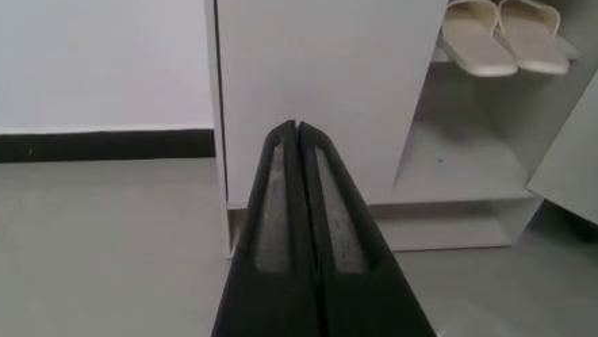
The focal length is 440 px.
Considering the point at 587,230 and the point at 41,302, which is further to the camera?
the point at 587,230

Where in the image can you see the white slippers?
(508,33)

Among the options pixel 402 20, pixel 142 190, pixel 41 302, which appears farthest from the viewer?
pixel 142 190

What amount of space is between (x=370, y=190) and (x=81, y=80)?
0.563 metres

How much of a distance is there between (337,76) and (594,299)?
64.1 cm

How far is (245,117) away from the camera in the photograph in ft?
1.806

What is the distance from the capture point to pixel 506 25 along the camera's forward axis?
26.08 inches

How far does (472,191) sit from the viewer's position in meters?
0.761

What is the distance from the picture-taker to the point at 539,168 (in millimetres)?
726

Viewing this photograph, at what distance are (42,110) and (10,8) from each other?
20.6 cm

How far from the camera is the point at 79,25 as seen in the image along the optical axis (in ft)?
2.395

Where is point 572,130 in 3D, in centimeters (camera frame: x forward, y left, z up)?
(66.7, -38.9, 5.5)

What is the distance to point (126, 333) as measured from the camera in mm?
685

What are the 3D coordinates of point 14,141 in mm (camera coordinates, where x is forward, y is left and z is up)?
(859, 580, 55)

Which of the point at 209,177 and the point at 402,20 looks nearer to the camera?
the point at 402,20

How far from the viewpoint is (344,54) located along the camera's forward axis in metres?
0.520

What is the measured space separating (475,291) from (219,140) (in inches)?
20.93

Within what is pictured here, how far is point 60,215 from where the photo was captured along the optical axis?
2.692 feet
